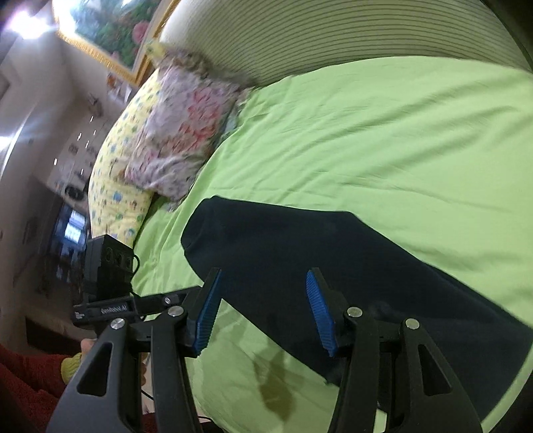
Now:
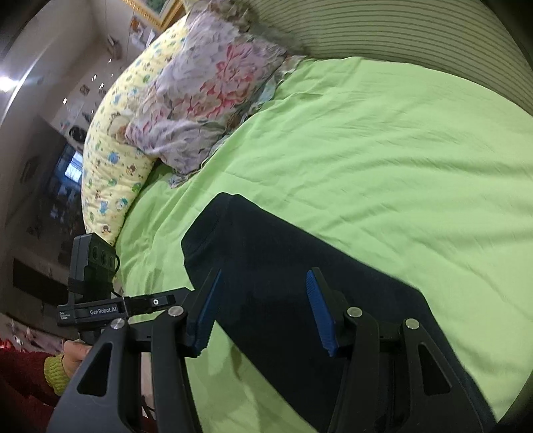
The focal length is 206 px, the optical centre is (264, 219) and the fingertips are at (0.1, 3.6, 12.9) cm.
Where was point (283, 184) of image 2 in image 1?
[248, 183]
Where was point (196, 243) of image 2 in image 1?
[191, 237]
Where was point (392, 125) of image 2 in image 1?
[316, 117]
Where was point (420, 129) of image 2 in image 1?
[337, 111]
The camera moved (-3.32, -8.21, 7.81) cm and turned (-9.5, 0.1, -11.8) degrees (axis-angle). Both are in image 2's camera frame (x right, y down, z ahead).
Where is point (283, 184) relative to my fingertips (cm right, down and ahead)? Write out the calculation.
Same point in image 1: (248, 183)
Lens distortion: small
Without the rotation = (248, 183) rotated by (9.5, -0.1, 11.8) degrees = (259, 144)
Parallax in y = 144 - 184 = -40 px
Pixels from centre = 144 - 219 = -75 px
Depth = (focal length * move down - pixels from centre * move ahead) / parallax = (206 * (-8.21) - (-75) * 7.81) / (-40) = (-1691.26 - (-585.75)) / (-40) = -1105.51 / (-40) = 27.6 cm
Right of the camera = (x - centre x) * depth / focal length = (283 - 264) * 27.6 / 206 = 2.5 cm
Down from the camera = (y - centre y) * depth / focal length = (184 - 219) * 27.6 / 206 = -4.7 cm
Offset = (right, down, depth) - fingertips = (2.5, -4.7, 27.6) - (0.1, 3.6, 12.9) = (2.4, -8.3, 14.7) cm
Is that point where the fingertips would close? no
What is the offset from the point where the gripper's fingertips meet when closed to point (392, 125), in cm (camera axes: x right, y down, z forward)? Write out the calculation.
Same point in image 1: (316, 117)
Lens distortion: too large to triangulate
Depth ~ 20.1 cm
Right of the camera ~ 16.0 cm
Down from the camera ~ -11.7 cm
Offset = (right, down, depth) - fingertips = (16.0, -11.7, 20.1) - (0.1, 3.6, 12.9) = (15.9, -15.3, 7.2) cm
Is that point where the fingertips would close? no
